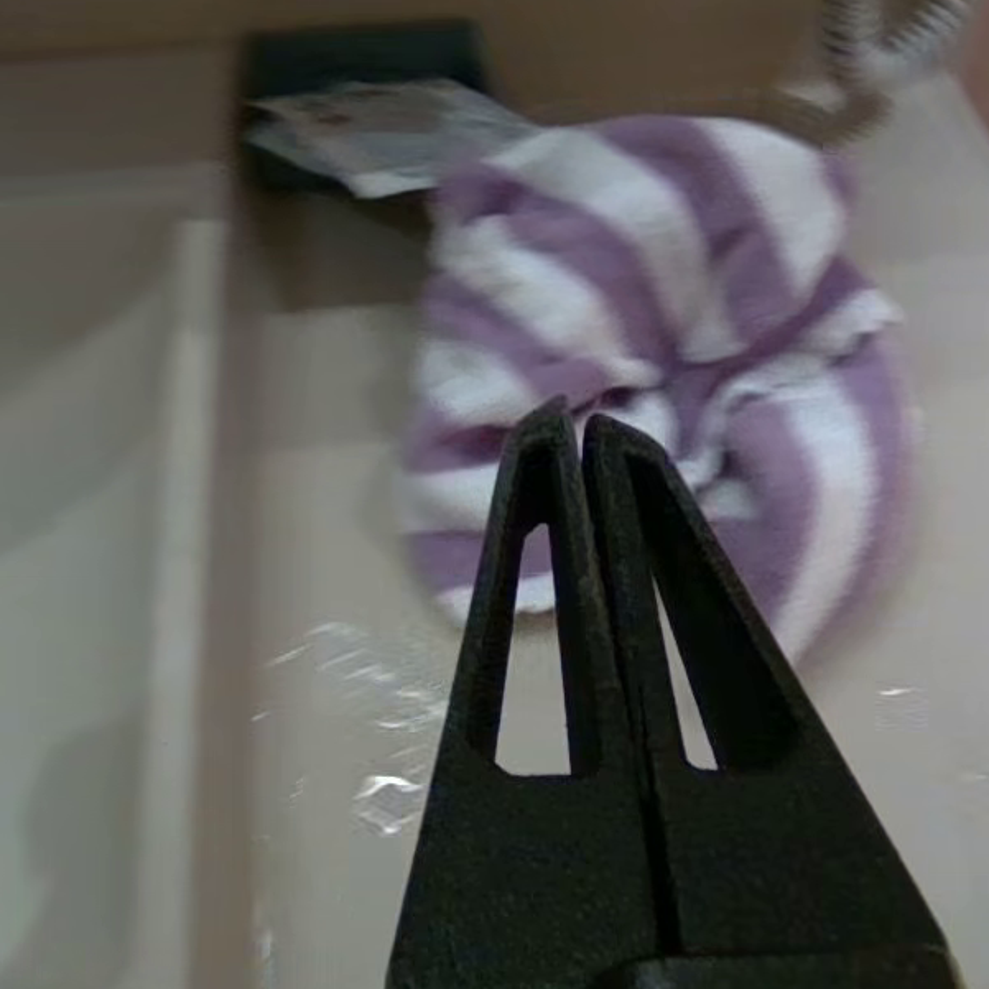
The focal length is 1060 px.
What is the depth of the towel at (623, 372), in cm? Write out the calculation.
True size ≈ 16.5 cm
Edge pixels: (419, 351), (903, 403)
Size in the image = √((903 − 419)² + (403 − 351)²) = 487 px
Distance = focal length × true size / size in the image = 1060 × 16.5 / 487 = 35.9 cm
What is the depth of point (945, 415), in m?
0.406
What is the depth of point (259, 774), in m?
0.335
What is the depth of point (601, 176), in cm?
34.6
